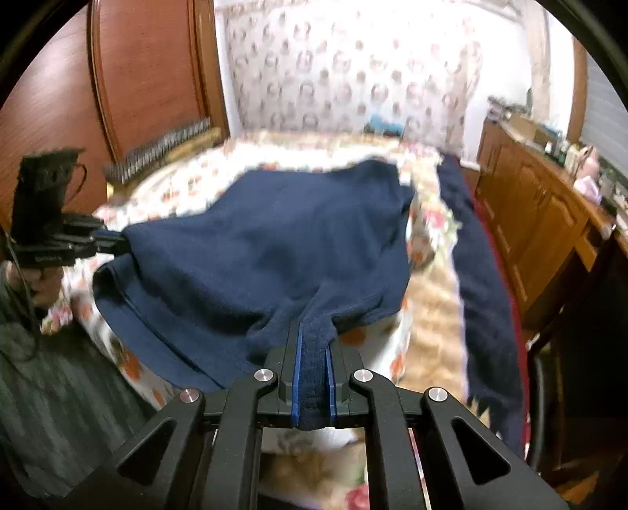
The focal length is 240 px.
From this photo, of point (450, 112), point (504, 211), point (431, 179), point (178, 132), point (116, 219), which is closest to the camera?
point (116, 219)

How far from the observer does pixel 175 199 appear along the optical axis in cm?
43.6

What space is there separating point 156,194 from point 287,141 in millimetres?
1116

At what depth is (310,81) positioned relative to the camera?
66.41 inches

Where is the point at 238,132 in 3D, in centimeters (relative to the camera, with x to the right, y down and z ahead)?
(-76.6, -143.1, 218.9)

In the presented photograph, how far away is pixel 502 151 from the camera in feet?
3.917

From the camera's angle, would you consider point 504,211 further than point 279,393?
Yes

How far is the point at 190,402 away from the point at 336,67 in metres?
2.309

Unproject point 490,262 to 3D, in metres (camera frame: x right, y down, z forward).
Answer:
(0.523, -0.015, 0.569)

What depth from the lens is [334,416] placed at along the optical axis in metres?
0.066

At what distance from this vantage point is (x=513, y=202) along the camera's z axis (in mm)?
1079

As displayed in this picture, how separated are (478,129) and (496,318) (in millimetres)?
1989

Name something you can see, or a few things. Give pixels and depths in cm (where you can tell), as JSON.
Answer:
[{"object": "bed", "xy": [188, 176], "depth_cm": 51.0}, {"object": "navy garment", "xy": [274, 251]}]

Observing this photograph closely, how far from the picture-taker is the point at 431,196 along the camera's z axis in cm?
86.2

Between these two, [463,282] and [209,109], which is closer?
[463,282]

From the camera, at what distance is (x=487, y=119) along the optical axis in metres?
1.362

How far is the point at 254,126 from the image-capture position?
83.84 inches

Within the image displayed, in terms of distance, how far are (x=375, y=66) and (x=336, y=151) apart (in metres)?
1.142
